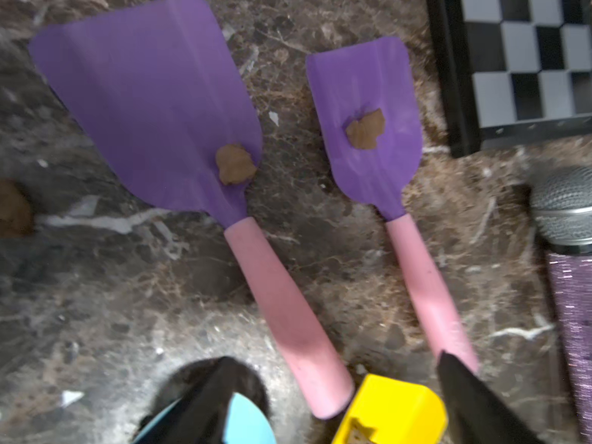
What is the current distance between the fingertips and the purple hand trowel at 360,78? I need it in metres.
0.146 m.
I need the approach-axis distance from the fingertips to the glittery purple stick. I need it in metres.
0.089 m.
Before grasping the glittery purple stick, should you move the gripper right? Return a boolean.
True
